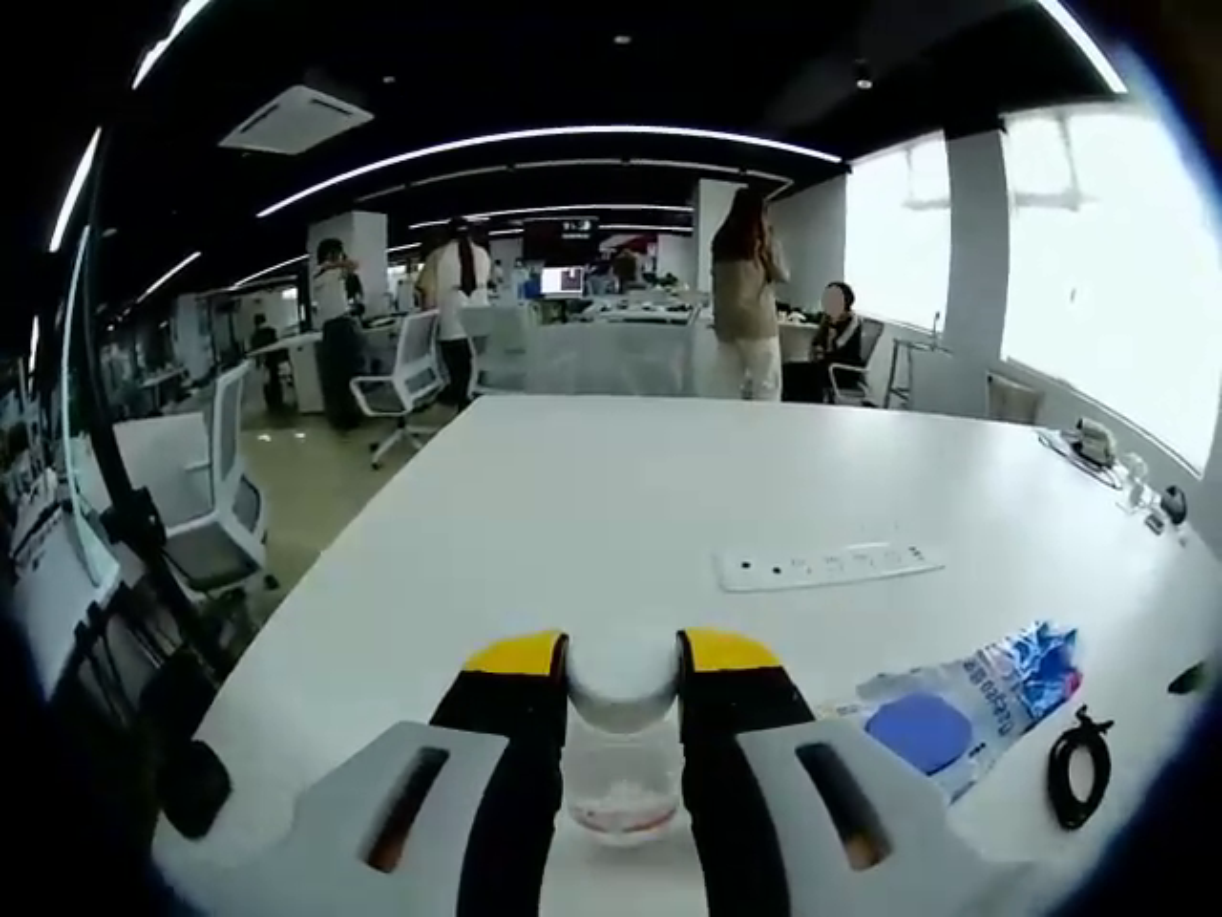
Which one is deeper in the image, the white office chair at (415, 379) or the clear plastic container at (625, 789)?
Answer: The white office chair
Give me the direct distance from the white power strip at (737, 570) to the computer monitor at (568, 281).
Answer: ~125.7 inches
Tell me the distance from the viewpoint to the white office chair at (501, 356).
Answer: ~87.2 inches
